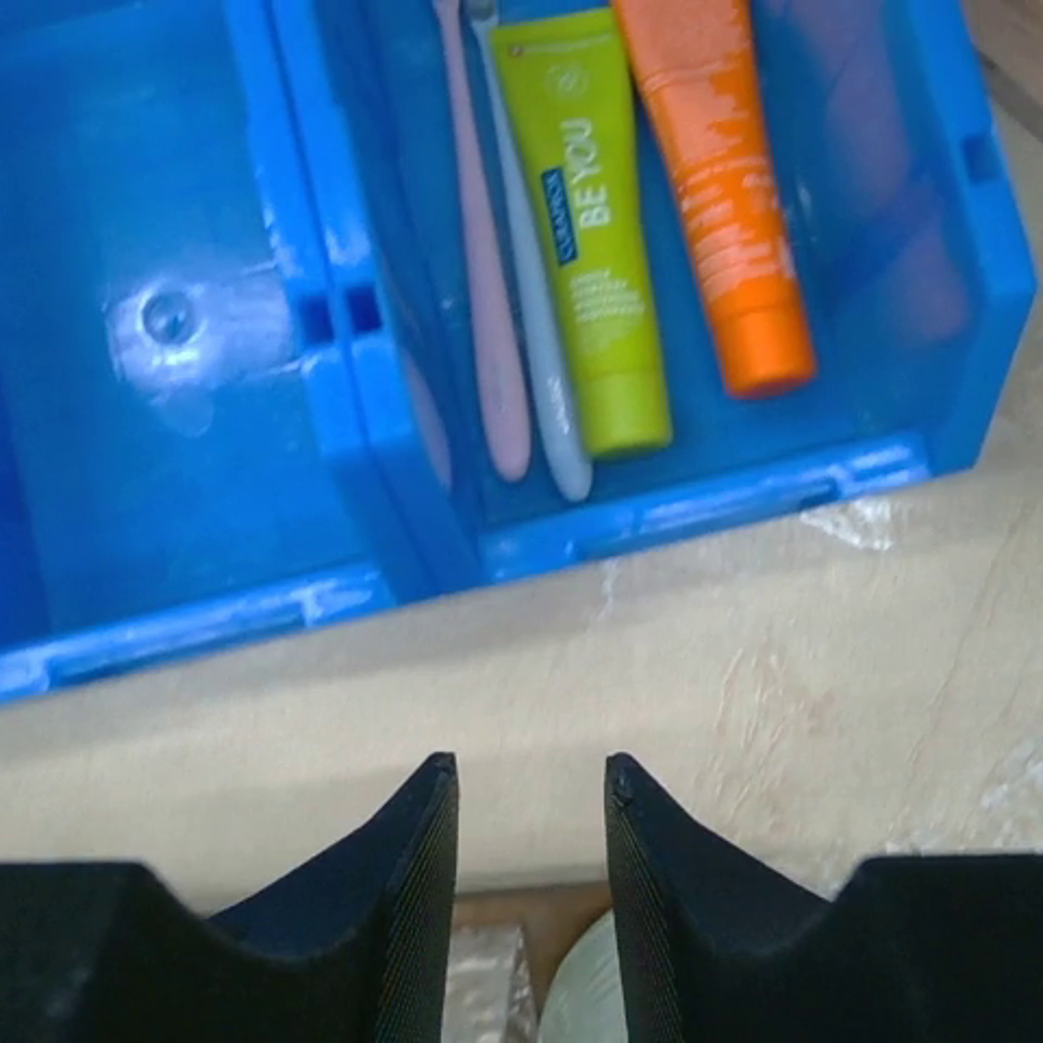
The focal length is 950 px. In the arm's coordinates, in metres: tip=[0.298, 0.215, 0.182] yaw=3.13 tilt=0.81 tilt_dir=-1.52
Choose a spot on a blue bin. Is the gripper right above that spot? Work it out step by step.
Blue bin: pixel (327, 327)
Going straight down, the gripper lands at: (567, 681)
Error right in the image ≈ -0.048 m
Error up in the image ≈ 0.086 m
Image right, in the arm's axes = (cos(yaw), sin(yaw)) = (cos(3.13), sin(3.13)) = (-1.000, 0.012)
Image up, in the arm's axes = (-sin(yaw), cos(yaw)) = (-0.012, -1.000)
Move = error right * image right + error up * image up = -0.048 * (-1.000, 0.012) + 0.086 * (-0.012, -1.000) = (0.047, -0.087) m
Target = tip + move = (0.298, 0.215) + (0.047, -0.087) = (0.345, 0.128) m
Length of the move = sqrt(0.047^2 + (-0.087)^2) = 0.099 m
Lined up (within 0.02 m)? 0.099 >= 0.02, so no
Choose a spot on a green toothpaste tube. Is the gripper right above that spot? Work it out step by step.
Green toothpaste tube: pixel (598, 220)
Going straight down, the gripper lands at: (567, 681)
Error right in the image ≈ 0.012 m
Error up in the image ≈ 0.143 m
Image right, in the arm's axes = (cos(yaw), sin(yaw)) = (cos(3.13), sin(3.13)) = (-1.000, 0.012)
Image up, in the arm's axes = (-sin(yaw), cos(yaw)) = (-0.012, -1.000)
Move = error right * image right + error up * image up = 0.012 * (-1.000, 0.012) + 0.143 * (-0.012, -1.000) = (-0.014, -0.143) m
Target = tip + move = (0.298, 0.215) + (-0.014, -0.143) = (0.284, 0.072) m
Length of the move = sqrt((-0.014)^2 + (-0.143)^2) = 0.144 m
Lined up (within 0.02 m)? 0.144 >= 0.02, so no
